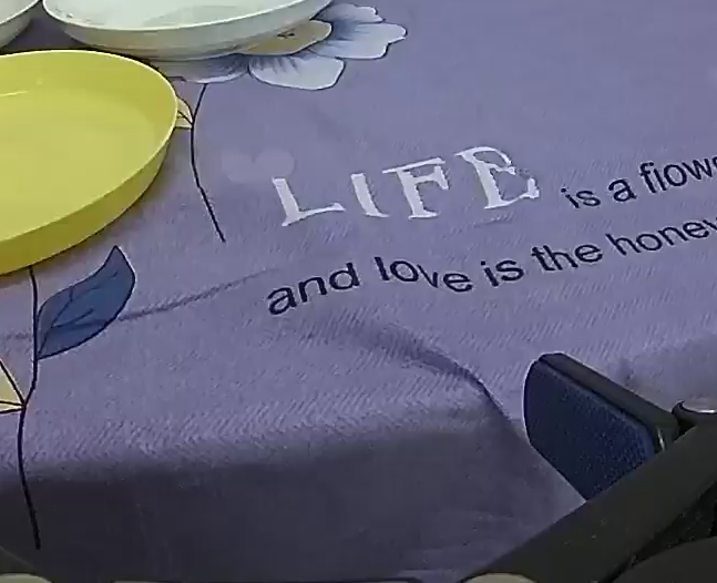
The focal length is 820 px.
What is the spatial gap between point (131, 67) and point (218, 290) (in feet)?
0.509

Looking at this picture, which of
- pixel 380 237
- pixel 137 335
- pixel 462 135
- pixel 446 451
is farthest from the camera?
pixel 462 135

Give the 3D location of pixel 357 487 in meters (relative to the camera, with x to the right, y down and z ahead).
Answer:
(0.000, 0.053, 0.220)

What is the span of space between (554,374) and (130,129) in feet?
0.869

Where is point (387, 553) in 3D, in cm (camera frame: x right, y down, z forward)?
(0.9, 7.5, 22.7)

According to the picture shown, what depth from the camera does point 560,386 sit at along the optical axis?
0.407ft

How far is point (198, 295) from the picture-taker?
0.848 ft

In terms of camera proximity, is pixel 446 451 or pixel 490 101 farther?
pixel 490 101

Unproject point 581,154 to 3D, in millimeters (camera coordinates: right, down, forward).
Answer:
(90, -52, 320)

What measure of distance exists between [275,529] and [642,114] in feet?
0.784

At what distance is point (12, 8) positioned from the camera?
1.515 ft

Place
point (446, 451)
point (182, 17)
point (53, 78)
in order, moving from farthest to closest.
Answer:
point (182, 17)
point (53, 78)
point (446, 451)

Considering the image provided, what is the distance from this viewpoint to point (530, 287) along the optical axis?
0.256 m

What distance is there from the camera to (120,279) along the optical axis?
26.6 centimetres

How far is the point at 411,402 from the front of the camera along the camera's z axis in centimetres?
22.1

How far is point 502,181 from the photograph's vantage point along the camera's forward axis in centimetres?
30.6

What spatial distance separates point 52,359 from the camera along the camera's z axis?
23.4 cm

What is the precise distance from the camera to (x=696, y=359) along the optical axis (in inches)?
9.22

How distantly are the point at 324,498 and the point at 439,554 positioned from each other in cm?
4.0

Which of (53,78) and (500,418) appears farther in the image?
(53,78)

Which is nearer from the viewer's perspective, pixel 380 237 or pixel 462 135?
pixel 380 237

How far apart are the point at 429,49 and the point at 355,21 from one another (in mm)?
60

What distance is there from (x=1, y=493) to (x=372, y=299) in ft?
0.396
